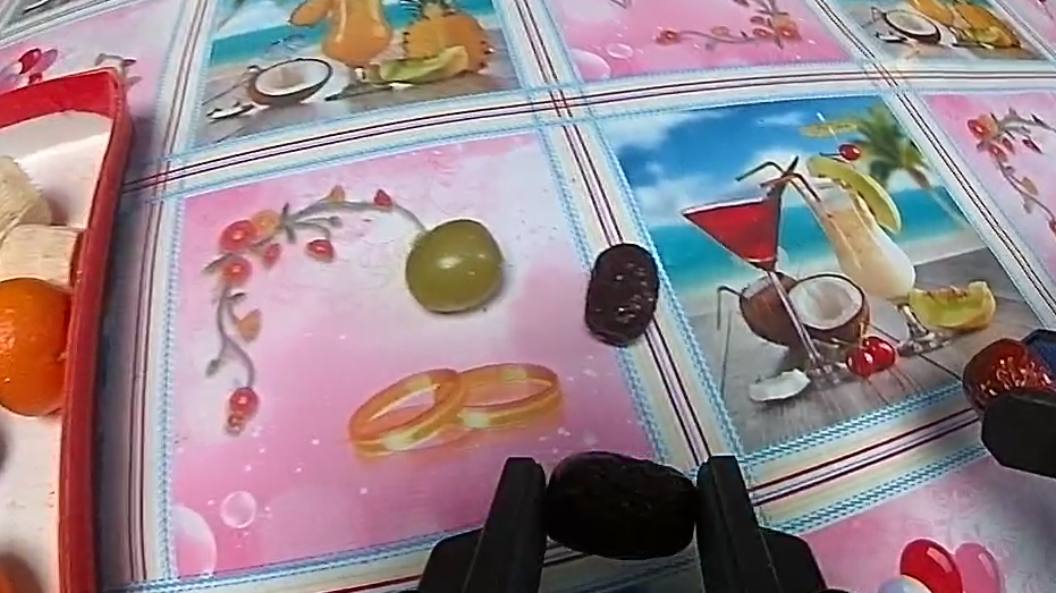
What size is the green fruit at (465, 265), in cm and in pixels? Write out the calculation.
True size ≈ 2.5 cm
Edge pixels: (406, 265), (503, 265)
Size in the image = 503 − 406 = 97 px
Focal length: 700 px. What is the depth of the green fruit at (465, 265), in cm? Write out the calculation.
Depth = focal length × true size ÷ size in the image = 700 × 2.5 ÷ 97 = 18.0 cm
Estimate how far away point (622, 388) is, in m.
0.18
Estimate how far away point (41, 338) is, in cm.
13.1
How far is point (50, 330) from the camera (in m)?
0.13
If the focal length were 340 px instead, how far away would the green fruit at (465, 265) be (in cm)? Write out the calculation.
Depth = focal length × true size ÷ size in the image = 340 × 2.5 ÷ 97 = 8.8 cm
